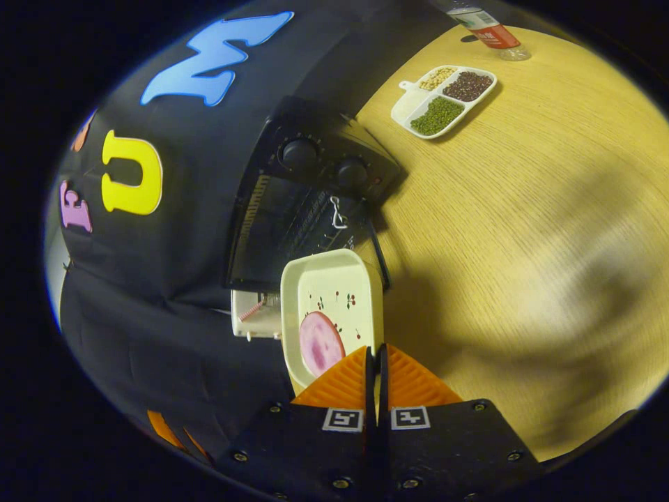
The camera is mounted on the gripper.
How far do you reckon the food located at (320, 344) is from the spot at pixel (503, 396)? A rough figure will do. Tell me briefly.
Around 18 centimetres.
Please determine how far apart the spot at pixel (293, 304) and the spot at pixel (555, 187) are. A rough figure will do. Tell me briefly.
28 centimetres
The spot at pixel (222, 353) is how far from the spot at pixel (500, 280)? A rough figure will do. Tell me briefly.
That's roughly 133 centimetres.
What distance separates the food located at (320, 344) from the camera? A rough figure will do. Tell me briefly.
Roughly 19 centimetres.
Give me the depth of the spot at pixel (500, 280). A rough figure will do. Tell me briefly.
I'd say 14 centimetres.
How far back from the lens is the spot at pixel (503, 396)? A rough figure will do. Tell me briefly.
11 centimetres, roughly.
